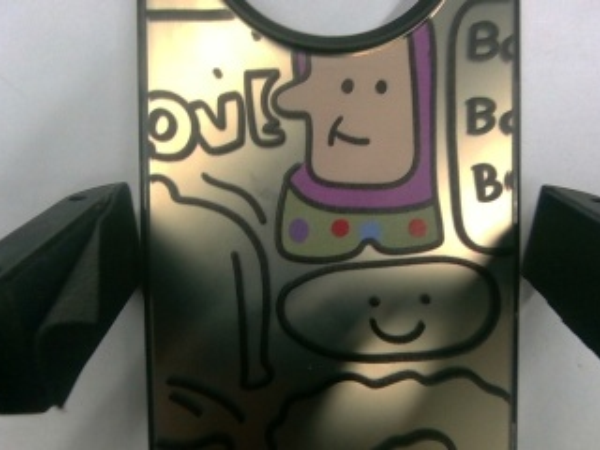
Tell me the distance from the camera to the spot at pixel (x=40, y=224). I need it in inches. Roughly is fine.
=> I'd estimate 3 inches.
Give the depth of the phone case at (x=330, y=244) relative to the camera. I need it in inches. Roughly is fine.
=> It's 3 inches away.
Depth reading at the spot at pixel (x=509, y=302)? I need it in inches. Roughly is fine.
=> Somewhere near 3 inches.
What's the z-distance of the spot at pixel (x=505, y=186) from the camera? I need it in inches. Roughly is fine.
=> I'd estimate 3 inches.
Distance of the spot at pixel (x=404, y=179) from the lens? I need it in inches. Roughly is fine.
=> It's about 3 inches away.
